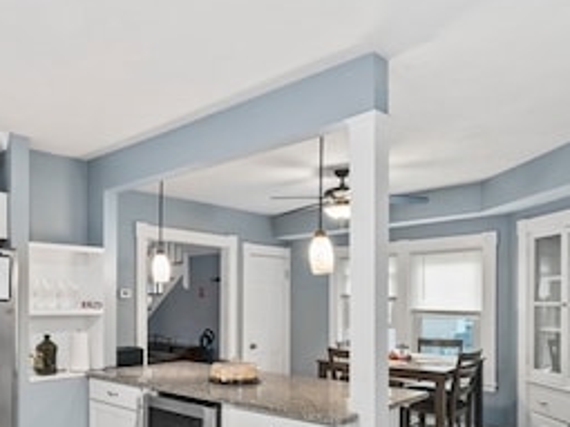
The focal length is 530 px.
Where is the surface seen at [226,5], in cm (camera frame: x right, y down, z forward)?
(-25, -75, 214)

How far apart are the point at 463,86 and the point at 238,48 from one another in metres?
1.29

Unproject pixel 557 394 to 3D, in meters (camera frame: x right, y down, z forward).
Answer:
(2.20, 1.54, 4.63)

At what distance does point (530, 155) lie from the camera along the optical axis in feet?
15.2

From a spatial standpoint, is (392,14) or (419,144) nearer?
(392,14)

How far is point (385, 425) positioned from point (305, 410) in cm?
37

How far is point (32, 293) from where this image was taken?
3.39m

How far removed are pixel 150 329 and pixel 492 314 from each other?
585cm

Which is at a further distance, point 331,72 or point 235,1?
point 331,72

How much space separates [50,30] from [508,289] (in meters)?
4.69

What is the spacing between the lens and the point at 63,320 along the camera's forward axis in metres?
3.65

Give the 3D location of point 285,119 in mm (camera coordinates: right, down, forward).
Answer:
(-36, -449, 2852)

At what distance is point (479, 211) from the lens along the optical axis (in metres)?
5.36

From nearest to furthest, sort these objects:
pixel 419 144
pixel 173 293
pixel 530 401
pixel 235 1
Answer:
pixel 235 1
pixel 419 144
pixel 530 401
pixel 173 293

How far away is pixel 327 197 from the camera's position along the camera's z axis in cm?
428

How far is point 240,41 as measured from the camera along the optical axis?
2.41 meters

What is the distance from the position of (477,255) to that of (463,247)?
0.61 feet

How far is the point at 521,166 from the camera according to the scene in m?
4.88

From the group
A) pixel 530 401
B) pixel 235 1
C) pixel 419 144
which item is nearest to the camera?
pixel 235 1

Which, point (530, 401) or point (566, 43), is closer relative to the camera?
point (566, 43)

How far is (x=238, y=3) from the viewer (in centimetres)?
213

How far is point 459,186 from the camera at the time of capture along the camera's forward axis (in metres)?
5.50

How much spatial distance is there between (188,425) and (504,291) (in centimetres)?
373
